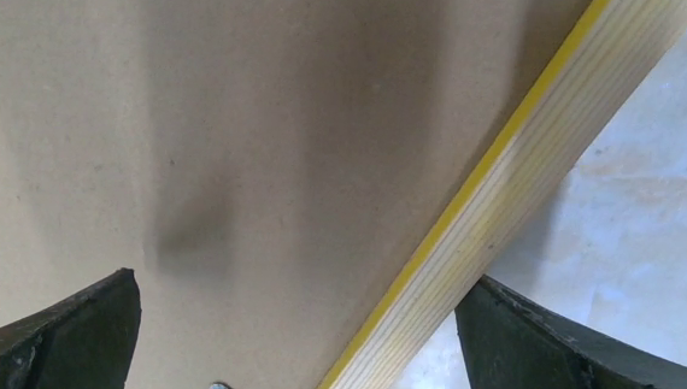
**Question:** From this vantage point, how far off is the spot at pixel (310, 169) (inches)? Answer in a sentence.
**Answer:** The camera sees the spot at pixel (310, 169) at a depth of 5.5 in.

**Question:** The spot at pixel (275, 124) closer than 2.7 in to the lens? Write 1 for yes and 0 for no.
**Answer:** 0

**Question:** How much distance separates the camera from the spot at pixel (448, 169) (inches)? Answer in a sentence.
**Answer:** The distance between the lens and the spot at pixel (448, 169) is 5.2 in.

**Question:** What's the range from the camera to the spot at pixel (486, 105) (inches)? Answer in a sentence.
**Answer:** The distance between the lens and the spot at pixel (486, 105) is 4.9 in.

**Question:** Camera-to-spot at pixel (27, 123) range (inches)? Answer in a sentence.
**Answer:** The camera's distance to the spot at pixel (27, 123) comes out to 5.6 in.

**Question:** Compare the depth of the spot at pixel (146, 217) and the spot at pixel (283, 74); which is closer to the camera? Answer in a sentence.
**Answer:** Comparing the spot at pixel (146, 217) and the spot at pixel (283, 74), the smaller distance from the camera belongs to the spot at pixel (283, 74).

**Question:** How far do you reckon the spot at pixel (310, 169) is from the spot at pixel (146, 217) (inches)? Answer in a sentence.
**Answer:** Measured point to point, the spot at pixel (310, 169) and the spot at pixel (146, 217) are 2.2 in apart.

